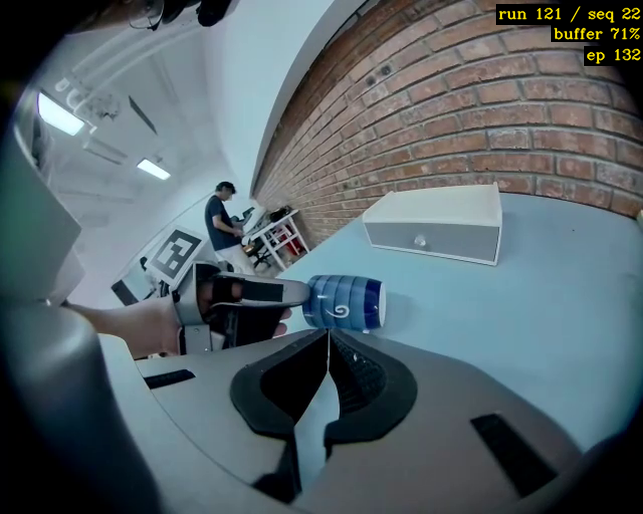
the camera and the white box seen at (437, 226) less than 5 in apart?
No

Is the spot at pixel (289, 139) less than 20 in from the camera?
No

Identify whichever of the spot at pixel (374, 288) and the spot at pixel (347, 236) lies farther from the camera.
The spot at pixel (347, 236)

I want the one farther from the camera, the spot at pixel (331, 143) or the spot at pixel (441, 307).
The spot at pixel (331, 143)

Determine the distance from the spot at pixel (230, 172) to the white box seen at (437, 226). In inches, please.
183.0 in

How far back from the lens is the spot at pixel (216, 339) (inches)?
4.7 in

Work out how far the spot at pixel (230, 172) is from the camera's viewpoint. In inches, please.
130.2 in

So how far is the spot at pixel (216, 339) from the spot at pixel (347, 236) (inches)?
15.8 in

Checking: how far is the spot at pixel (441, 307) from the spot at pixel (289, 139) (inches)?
47.7 in

